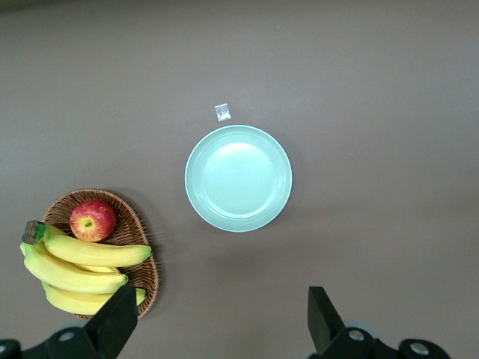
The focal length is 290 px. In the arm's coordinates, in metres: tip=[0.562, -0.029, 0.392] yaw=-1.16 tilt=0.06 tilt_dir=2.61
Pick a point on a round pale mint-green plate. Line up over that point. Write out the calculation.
Round pale mint-green plate: pixel (238, 176)
Going straight down, the gripper lands at: (246, 190)
Error right in the image ≈ -0.014 m
Error up in the image ≈ 0.028 m
Image right, in the arm's axes = (cos(yaw), sin(yaw)) = (cos(-1.16), sin(-1.16)) = (0.399, -0.917)
Image up, in the arm's axes = (-sin(yaw), cos(yaw)) = (0.917, 0.399)
Move = error right × image right + error up × image up = -0.014 × (0.399, -0.917) + 0.028 × (0.917, 0.399) = (0.020, 0.024) m
New position = tip + move = (0.562, -0.029) + (0.020, 0.024) = (0.582, -0.005) m
Length of the move = √(0.020² + 0.024²) = 0.031 m
Already lined up (within 0.02 m)? 0.031 ≥ 0.02, so no
